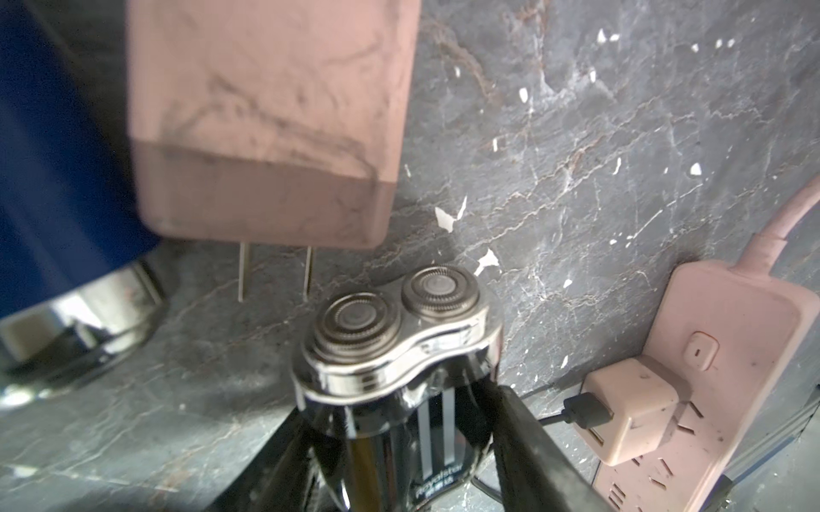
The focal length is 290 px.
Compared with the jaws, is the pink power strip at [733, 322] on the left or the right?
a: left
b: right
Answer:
b
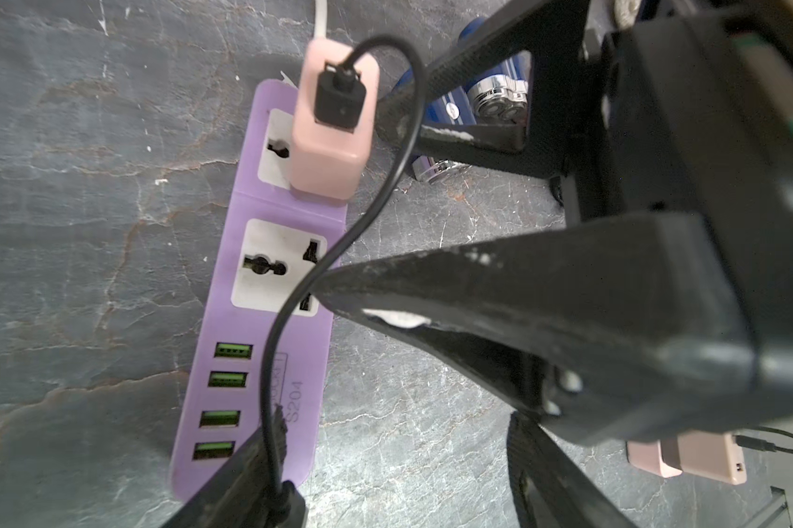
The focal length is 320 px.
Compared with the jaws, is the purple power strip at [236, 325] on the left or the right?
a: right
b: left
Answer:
b
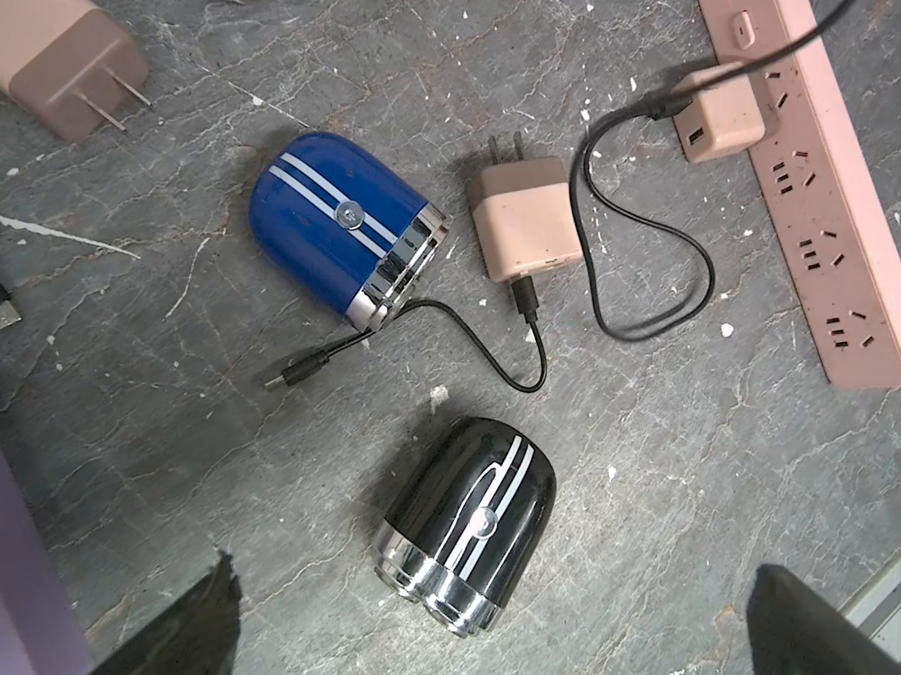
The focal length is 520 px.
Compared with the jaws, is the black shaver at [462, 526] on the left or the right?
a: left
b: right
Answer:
a
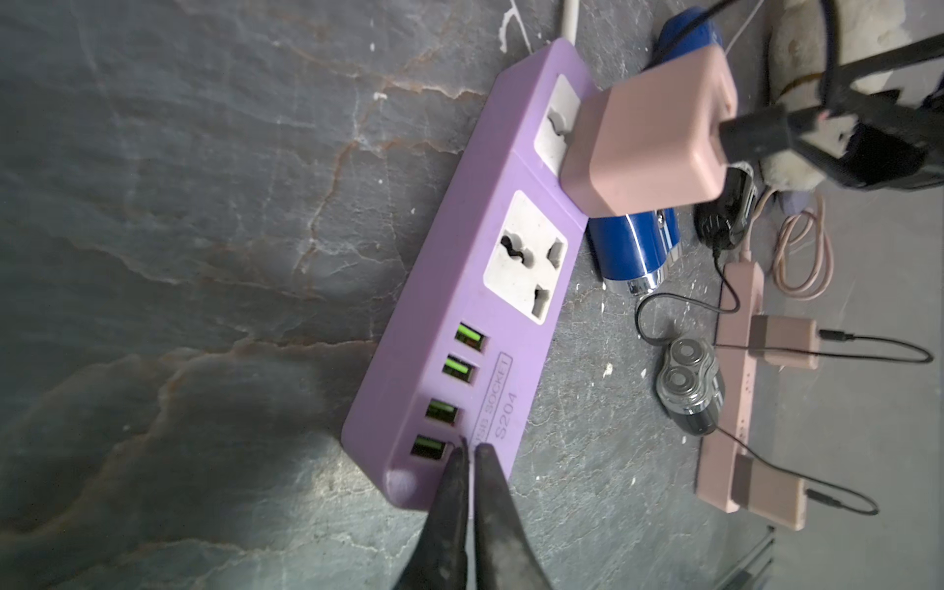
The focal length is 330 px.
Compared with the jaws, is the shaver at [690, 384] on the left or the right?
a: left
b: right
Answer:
b
